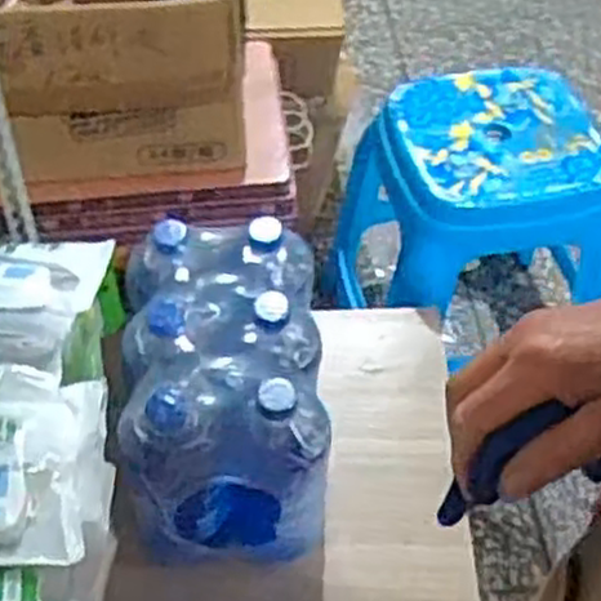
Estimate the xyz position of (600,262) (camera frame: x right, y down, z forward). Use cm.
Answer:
(41.0, -5.2, 135.5)

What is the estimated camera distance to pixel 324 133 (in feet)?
5.42

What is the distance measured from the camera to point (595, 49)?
2266 mm

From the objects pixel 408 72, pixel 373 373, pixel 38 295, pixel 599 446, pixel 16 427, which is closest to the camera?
pixel 599 446

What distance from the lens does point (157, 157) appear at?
47.02 inches

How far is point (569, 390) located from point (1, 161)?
2.412 ft

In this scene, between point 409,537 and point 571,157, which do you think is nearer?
point 409,537

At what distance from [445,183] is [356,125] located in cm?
77.4

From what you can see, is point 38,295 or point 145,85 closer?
point 38,295

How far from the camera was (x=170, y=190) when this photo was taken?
1221 millimetres

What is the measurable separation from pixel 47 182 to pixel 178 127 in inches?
7.23

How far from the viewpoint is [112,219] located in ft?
4.05

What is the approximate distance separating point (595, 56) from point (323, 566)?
159.7 centimetres

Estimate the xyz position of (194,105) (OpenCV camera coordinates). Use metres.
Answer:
(-0.126, -0.231, 1.133)

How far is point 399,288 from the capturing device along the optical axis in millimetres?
1324

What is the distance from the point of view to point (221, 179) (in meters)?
1.23

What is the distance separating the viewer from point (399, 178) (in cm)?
126.3

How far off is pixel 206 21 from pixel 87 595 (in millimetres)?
609

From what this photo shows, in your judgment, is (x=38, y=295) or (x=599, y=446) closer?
(x=599, y=446)

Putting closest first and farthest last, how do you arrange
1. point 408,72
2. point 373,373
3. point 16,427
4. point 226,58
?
point 16,427 < point 226,58 < point 373,373 < point 408,72

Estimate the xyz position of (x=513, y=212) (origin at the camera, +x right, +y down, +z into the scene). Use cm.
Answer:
(27.3, -11.4, 126.1)

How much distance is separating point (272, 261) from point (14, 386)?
0.963ft

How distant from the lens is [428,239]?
4.149 ft
